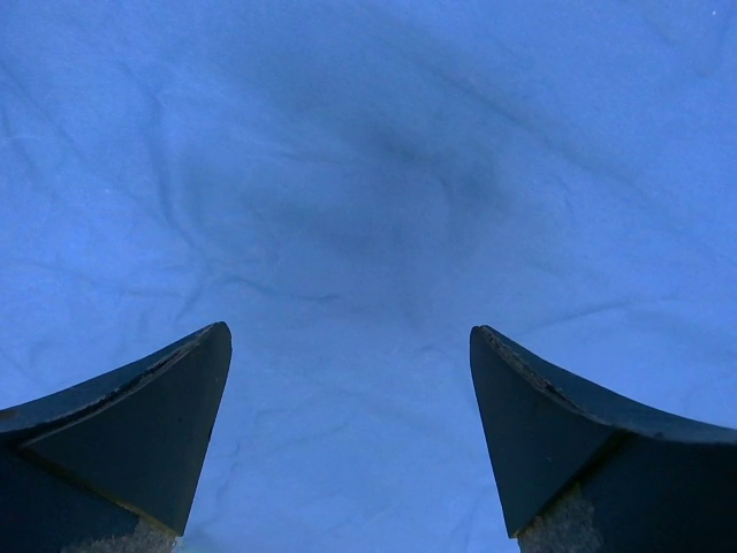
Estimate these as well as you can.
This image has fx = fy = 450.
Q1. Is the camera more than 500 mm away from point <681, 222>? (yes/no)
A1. No

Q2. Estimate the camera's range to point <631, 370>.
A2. Approx. 272 mm

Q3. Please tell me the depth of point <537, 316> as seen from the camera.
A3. Approx. 255 mm

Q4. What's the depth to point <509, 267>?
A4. Approx. 242 mm

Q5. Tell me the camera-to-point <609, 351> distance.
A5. Approx. 266 mm

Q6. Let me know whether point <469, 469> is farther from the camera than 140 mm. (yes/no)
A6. Yes

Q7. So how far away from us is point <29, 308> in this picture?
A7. Approx. 246 mm

